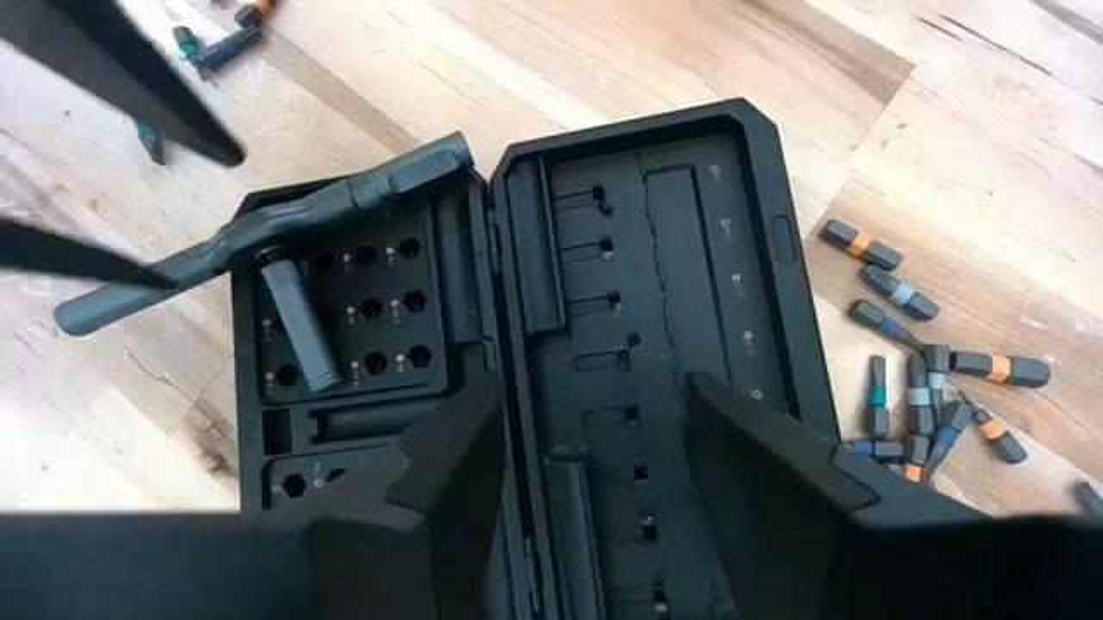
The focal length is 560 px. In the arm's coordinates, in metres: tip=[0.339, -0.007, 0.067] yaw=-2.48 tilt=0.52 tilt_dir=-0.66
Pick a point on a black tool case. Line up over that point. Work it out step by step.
Black tool case: pixel (602, 328)
Spot straight below the gripper: (613, 401)
Error right in the picture ~ -0.003 m
Error up in the picture ~ 0.022 m
Picture right, in the arm's axes = (cos(yaw), sin(yaw)) = (cos(-2.48), sin(-2.48)) = (-0.789, -0.614)
Picture up, in the arm's axes = (-sin(yaw), cos(yaw)) = (0.614, -0.789)
Move = error right * picture right + error up * picture up = -0.003 * (-0.789, -0.614) + 0.022 * (0.614, -0.789) = (0.016, -0.016) m
Goal = tip + move = (0.339, -0.007) + (0.016, -0.016) = (0.355, -0.023) m
Distance to move = sqrt(0.016**2 + (-0.016)**2) = 0.023 m
Lined up before the move (within 0.02 m)? 0.023 >= 0.02, so no
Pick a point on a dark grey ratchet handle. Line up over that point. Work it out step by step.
Dark grey ratchet handle: pixel (259, 233)
Spot straight below the gripper: (613, 401)
Error right in the picture ~ -0.108 m
Error up in the picture ~ 0.051 m
Picture right, in the arm's axes = (cos(yaw), sin(yaw)) = (cos(-2.48), sin(-2.48)) = (-0.789, -0.614)
Picture up, in the arm's axes = (-sin(yaw), cos(yaw)) = (0.614, -0.789)
Move = error right * picture right + error up * picture up = -0.108 * (-0.789, -0.614) + 0.051 * (0.614, -0.789) = (0.117, 0.026) m
Goal = tip + move = (0.339, -0.007) + (0.117, 0.026) = (0.456, 0.019) m
Distance to move = sqrt(0.117**2 + 0.026**2) = 0.120 m
Lined up before the move (within 0.02 m)? 0.120 >= 0.02, so no
